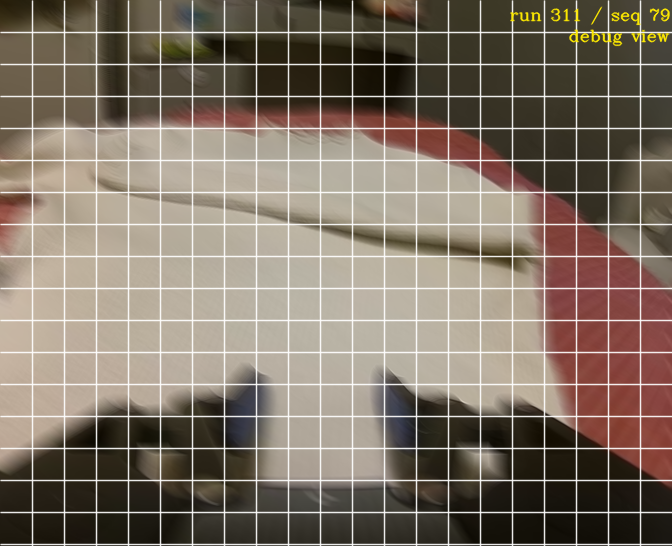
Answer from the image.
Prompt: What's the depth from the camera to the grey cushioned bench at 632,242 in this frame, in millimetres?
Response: approximately 601 millimetres

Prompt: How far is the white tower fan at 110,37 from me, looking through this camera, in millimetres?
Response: approximately 988 millimetres

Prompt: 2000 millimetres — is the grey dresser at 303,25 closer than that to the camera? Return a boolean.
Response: true

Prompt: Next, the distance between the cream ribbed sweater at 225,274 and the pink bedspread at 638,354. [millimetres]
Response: approximately 297 millimetres

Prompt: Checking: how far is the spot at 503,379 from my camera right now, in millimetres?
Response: approximately 176 millimetres

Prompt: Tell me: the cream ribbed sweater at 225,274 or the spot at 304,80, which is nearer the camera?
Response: the cream ribbed sweater at 225,274

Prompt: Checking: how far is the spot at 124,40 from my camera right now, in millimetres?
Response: approximately 1145 millimetres

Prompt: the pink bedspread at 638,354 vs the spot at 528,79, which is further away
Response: the spot at 528,79

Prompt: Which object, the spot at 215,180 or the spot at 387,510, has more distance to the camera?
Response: the spot at 215,180

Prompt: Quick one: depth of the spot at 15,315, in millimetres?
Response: approximately 154 millimetres

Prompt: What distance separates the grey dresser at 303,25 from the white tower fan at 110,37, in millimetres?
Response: approximately 720 millimetres

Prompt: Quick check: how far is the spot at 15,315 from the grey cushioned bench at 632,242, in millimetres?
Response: approximately 920 millimetres

